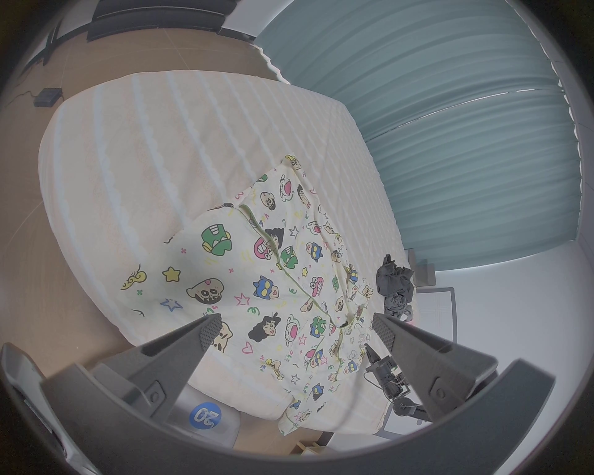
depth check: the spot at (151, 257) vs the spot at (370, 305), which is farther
the spot at (370, 305)
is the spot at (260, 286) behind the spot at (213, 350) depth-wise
yes
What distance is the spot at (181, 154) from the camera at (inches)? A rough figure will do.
8in
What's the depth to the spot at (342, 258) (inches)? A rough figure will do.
18in
